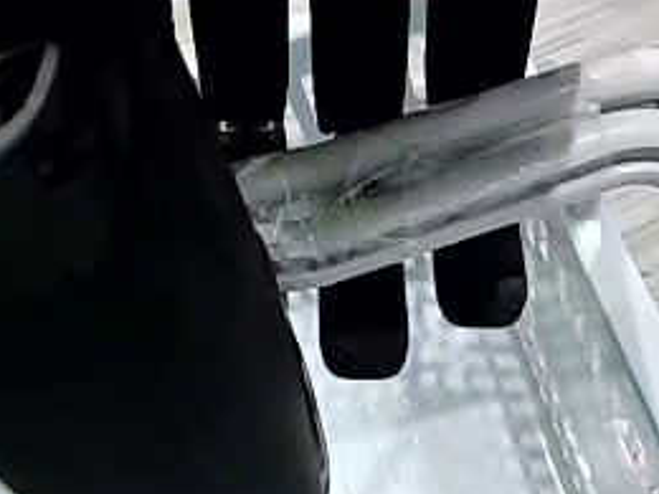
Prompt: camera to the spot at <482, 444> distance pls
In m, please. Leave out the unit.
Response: 0.448

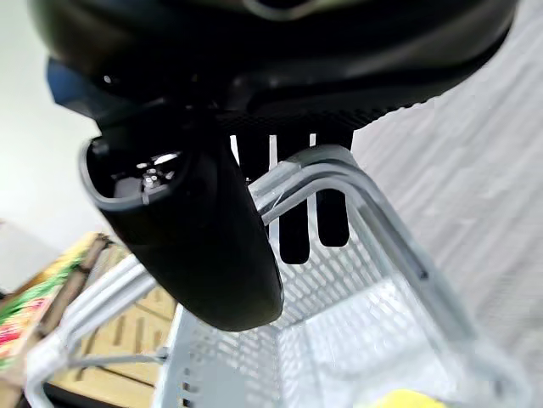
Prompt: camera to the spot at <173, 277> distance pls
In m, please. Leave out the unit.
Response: 0.067

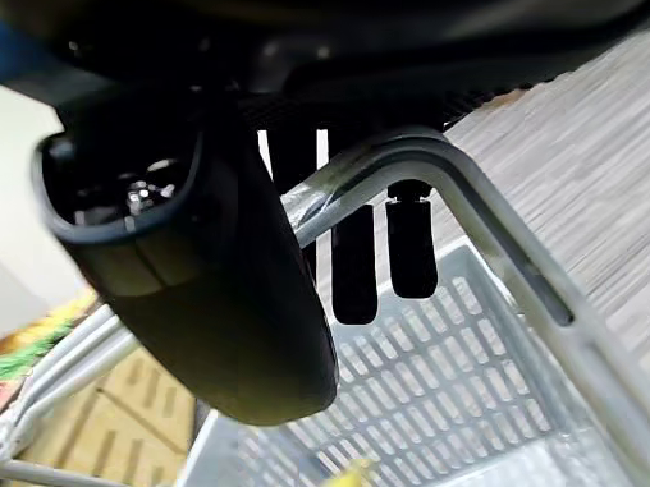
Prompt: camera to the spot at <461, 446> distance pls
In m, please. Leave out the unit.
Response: 0.325

